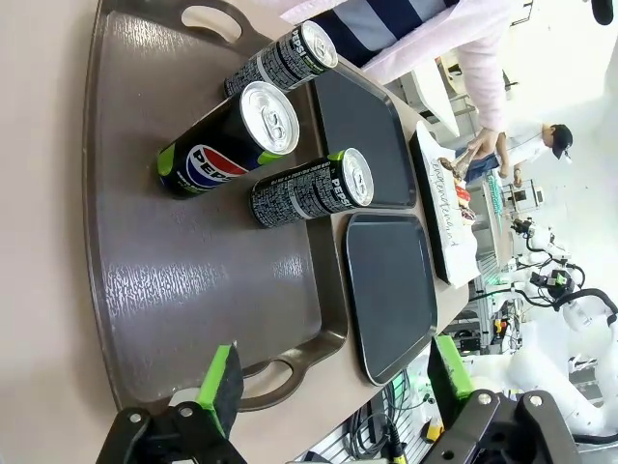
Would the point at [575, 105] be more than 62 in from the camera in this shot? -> yes
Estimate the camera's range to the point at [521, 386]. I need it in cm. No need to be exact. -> 79 cm
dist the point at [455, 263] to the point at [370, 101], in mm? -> 433 mm
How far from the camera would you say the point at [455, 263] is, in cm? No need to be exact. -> 80 cm
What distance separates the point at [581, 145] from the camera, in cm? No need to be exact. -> 316 cm
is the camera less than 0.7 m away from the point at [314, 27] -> yes
